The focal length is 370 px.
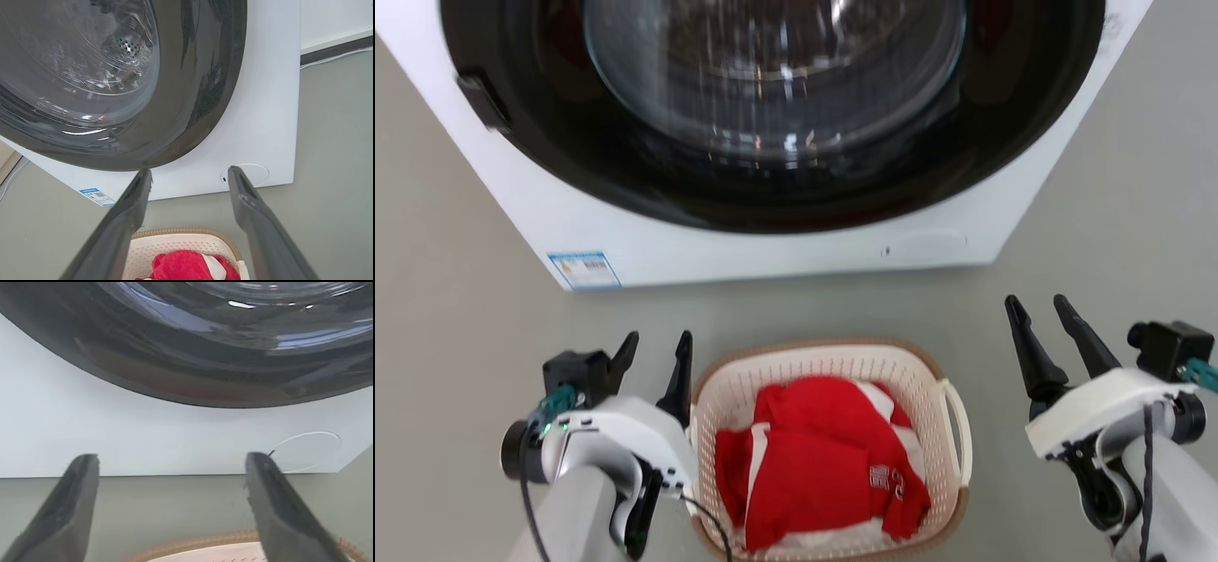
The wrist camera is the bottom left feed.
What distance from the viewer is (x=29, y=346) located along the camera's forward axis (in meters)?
0.284

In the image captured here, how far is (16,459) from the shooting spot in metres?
0.399

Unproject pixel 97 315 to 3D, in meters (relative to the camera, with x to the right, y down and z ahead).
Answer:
(-0.062, -0.073, 0.247)

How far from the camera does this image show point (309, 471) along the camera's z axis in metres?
0.523

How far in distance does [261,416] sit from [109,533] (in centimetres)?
22.9

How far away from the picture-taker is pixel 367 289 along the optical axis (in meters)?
0.274

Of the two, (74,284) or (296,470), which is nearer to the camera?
(74,284)

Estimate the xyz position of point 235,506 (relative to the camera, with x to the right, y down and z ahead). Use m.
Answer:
(0.064, 0.115, 0.506)

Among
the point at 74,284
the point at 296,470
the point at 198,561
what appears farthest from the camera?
the point at 296,470

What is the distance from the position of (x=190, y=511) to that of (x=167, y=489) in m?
0.042

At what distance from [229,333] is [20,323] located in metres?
0.148

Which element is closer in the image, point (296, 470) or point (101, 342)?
point (101, 342)

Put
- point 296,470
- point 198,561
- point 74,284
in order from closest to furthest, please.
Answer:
point 74,284 < point 198,561 < point 296,470

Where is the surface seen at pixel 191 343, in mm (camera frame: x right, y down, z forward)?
(3, -60, 277)

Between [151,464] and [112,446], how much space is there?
61 millimetres

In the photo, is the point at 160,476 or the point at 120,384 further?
the point at 160,476

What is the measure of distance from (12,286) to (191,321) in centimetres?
12.1

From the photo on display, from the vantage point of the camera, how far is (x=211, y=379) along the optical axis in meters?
0.298

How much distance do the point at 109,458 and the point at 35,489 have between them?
0.344 ft

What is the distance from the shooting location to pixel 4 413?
1.117ft

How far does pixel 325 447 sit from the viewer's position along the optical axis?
472 millimetres

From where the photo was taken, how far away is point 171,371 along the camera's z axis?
291 mm

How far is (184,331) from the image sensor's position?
270 millimetres
